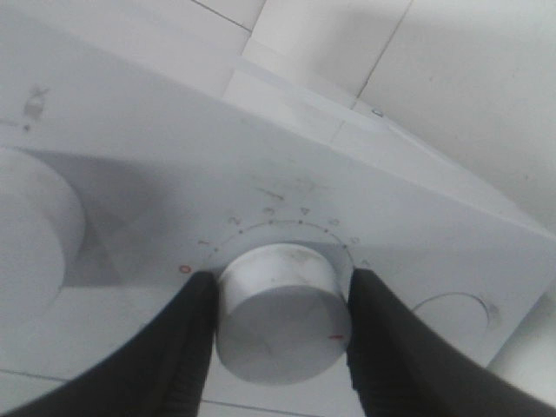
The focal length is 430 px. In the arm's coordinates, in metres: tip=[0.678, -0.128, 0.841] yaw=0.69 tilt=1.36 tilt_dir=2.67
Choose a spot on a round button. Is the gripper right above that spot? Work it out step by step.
Round button: pixel (453, 314)
Going straight down, the gripper lands at: (279, 304)
Offset right in the picture: about 0.008 m
Offset up in the picture: about 0.008 m (measured in the arm's xy plane; from this camera angle, the point appears below the landing spot)
Picture right, in the arm's axes = (cos(yaw), sin(yaw)) = (cos(0.69), sin(0.69)) = (0.771, 0.637)
Picture up, in the arm's axes = (-sin(yaw), cos(yaw)) = (-0.637, 0.771)
Move = offset right * picture right + offset up * picture up = 0.008 * (0.771, 0.637) + 0.008 * (-0.637, 0.771) = (0.001, 0.011) m
New position = tip + move = (0.678, -0.128) + (0.001, 0.011) = (0.679, -0.117) m
Length of the move = sqrt(0.001^2 + 0.011^2) = 0.011 m
Lined up (within 0.02 m)? 0.011 < 0.02, so yes
